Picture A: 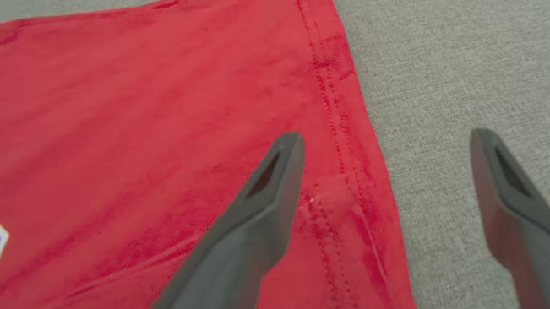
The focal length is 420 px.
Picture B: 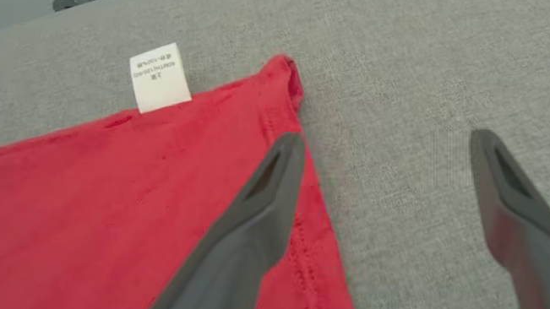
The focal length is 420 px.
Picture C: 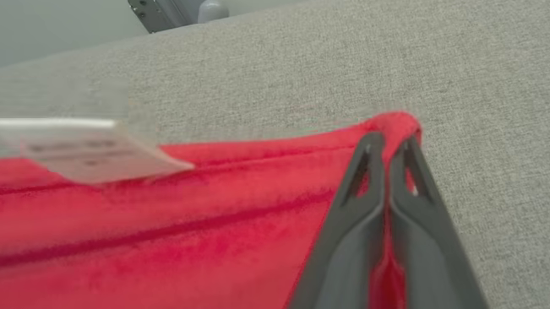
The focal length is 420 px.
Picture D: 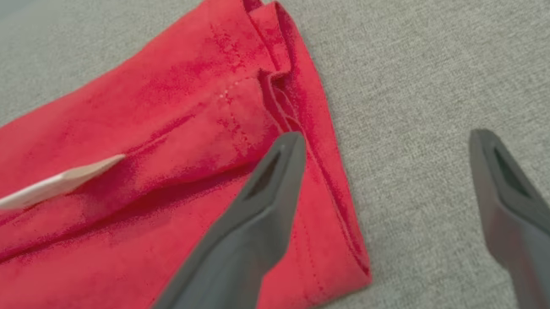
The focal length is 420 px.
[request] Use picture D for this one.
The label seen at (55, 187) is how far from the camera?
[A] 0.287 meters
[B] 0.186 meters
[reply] B
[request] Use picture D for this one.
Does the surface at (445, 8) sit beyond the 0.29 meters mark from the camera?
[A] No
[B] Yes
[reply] A
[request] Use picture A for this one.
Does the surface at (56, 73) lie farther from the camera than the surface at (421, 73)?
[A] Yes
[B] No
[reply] A
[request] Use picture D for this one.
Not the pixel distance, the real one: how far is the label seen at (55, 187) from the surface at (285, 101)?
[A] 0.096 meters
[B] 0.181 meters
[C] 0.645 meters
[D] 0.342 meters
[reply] A
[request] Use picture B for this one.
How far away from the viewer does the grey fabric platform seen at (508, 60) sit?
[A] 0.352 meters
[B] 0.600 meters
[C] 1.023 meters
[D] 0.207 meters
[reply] D
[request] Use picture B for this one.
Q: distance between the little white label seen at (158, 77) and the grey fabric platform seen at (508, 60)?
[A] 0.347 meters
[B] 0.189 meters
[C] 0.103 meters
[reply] B
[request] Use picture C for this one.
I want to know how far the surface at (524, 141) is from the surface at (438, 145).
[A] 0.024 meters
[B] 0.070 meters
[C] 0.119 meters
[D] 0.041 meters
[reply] D
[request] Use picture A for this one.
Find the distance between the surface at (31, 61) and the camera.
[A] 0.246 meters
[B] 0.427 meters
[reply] A
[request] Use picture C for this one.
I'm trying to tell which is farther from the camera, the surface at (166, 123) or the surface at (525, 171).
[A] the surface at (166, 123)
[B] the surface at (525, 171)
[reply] A
